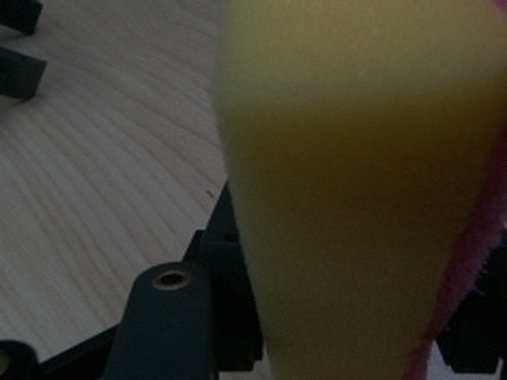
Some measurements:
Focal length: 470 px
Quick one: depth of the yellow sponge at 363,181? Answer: approx. 4.0 cm
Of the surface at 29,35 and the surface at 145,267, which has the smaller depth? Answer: the surface at 145,267
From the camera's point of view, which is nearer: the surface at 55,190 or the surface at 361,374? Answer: the surface at 361,374
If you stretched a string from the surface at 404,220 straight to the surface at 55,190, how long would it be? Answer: approx. 20.1 cm
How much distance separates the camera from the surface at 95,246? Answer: approx. 19.2 cm
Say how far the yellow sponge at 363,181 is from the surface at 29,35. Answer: approx. 33.1 cm
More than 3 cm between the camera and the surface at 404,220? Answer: yes
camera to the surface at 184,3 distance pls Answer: approx. 31.7 cm
